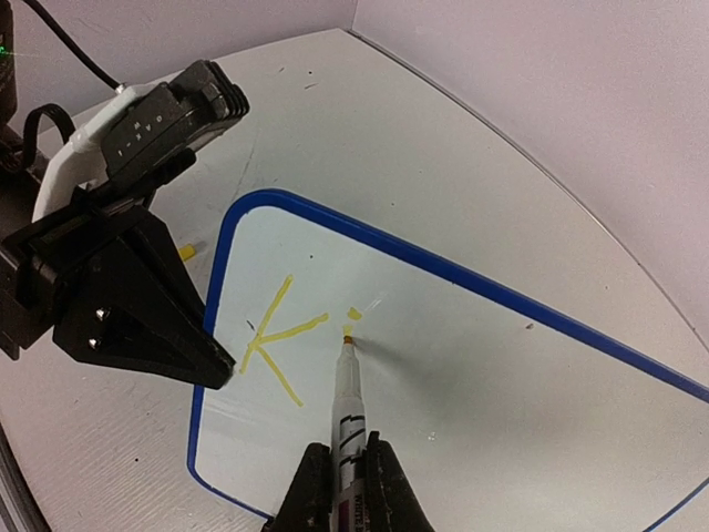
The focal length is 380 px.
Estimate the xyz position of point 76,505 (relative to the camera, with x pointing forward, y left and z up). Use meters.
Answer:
(0.203, 0.207, -0.183)

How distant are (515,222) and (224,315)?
0.391 metres

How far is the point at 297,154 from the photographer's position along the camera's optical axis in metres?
0.427

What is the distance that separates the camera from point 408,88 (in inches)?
21.73

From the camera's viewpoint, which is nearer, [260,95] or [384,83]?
[260,95]

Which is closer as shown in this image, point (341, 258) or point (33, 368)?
point (341, 258)

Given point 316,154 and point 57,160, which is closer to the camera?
point 57,160

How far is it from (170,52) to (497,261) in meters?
0.545

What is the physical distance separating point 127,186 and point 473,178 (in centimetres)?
42.8

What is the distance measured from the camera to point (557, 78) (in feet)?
1.482

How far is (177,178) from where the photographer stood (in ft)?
1.253

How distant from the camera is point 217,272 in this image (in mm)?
141

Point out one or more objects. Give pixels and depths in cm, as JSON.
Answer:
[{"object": "white marker", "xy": [348, 405], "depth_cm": 10.4}, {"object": "board", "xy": [510, 366], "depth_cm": 12.9}]

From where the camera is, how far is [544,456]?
5.65 inches

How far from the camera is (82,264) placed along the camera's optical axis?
120mm

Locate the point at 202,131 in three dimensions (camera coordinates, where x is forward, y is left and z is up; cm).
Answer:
(11.0, 4.5, 4.3)

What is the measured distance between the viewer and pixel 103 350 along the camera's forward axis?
0.483ft

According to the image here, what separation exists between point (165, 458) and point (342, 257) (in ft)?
0.754
